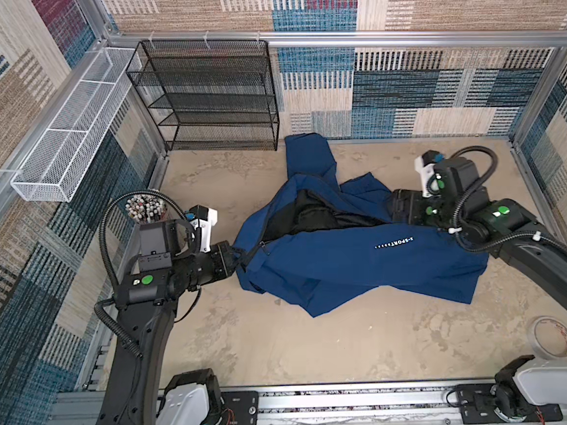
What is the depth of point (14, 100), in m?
0.68
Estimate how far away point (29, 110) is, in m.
0.72
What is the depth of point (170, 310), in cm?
53.5
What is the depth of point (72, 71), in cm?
83.8
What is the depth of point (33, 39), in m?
0.73
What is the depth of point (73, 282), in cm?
82.9
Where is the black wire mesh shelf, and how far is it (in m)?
(201, 95), 1.119 m
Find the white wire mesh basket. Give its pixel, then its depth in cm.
(53, 171), 71.3 cm
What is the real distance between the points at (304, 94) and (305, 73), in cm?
7.2
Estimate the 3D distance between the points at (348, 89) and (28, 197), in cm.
81.2
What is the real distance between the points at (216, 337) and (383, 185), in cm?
59.5
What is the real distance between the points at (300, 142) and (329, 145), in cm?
9.3
